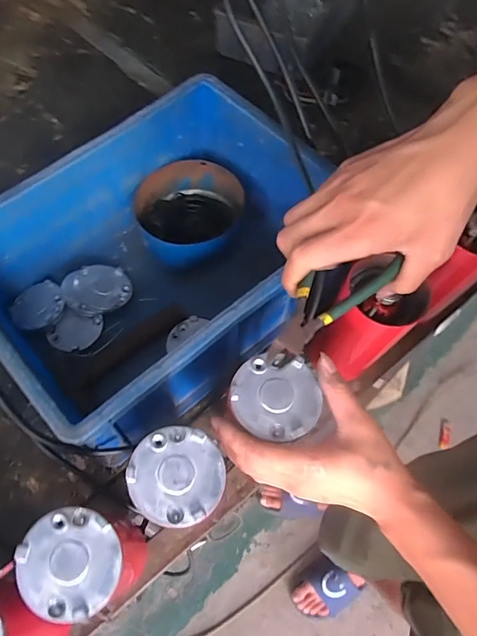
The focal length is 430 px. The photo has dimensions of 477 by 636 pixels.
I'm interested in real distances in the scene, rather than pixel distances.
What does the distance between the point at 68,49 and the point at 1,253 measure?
0.567 m

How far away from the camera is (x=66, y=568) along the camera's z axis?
282mm

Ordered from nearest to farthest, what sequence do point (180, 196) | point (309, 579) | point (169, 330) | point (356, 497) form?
1. point (356, 497)
2. point (169, 330)
3. point (180, 196)
4. point (309, 579)

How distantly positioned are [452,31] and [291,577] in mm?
1286

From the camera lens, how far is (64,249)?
595 millimetres

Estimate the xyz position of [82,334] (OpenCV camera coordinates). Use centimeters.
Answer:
(-20.6, 2.5, 55.3)

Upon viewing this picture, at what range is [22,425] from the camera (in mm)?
407

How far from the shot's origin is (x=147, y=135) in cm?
58.0

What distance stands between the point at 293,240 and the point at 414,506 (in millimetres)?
222

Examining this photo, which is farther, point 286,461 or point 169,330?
point 169,330

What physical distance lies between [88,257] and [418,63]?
70.1 centimetres

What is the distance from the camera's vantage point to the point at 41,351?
1.746 ft

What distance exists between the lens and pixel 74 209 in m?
0.566

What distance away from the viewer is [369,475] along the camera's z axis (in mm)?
336

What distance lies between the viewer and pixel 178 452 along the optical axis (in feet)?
1.078

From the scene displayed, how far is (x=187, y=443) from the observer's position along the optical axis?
1.090 ft

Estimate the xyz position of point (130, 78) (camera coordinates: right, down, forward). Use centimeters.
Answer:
(-20.2, -42.4, 84.1)

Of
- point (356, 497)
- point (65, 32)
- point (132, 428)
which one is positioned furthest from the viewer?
point (65, 32)

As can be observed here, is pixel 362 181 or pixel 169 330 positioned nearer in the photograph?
pixel 362 181

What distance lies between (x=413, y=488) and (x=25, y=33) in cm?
105.3

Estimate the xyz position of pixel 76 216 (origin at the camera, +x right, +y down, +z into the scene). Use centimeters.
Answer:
(-21.6, -12.7, 57.6)

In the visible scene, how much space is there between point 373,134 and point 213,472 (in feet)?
2.179
